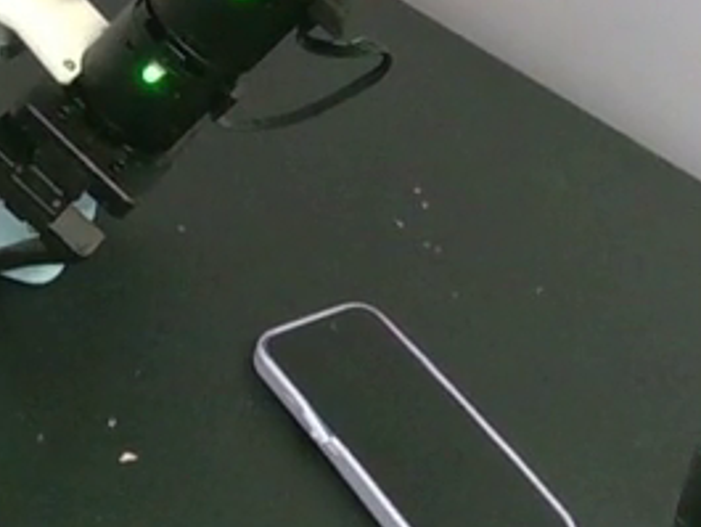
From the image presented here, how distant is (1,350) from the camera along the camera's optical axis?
0.446m

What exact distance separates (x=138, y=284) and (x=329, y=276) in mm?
106

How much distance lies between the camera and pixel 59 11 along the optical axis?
0.429m

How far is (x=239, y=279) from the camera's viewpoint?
533mm

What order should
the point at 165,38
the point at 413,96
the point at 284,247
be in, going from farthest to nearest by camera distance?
the point at 413,96
the point at 284,247
the point at 165,38

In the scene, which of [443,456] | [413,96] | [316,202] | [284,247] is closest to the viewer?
[443,456]

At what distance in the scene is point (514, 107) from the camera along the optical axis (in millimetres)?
775

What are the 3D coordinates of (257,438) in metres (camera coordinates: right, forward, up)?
(-0.041, 0.461, -0.075)

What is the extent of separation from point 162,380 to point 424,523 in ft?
0.413

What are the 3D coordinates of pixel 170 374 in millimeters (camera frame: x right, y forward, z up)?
(-81, 470, -50)

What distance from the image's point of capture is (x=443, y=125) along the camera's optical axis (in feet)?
2.367

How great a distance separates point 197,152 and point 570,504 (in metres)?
0.273

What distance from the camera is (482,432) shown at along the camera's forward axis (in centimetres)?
49.5

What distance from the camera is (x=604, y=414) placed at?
55.3 cm

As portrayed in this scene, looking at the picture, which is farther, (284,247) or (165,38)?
(284,247)

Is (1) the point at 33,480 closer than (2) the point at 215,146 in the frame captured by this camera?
Yes

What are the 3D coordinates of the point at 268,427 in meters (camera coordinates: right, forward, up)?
(-0.037, 0.468, -0.072)

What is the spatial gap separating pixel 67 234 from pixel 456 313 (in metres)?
0.229

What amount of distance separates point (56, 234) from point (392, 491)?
176 millimetres

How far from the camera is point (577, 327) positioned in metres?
0.599

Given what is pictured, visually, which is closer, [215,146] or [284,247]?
[284,247]

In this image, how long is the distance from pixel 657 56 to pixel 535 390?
0.389 m

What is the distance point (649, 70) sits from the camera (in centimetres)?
83.9
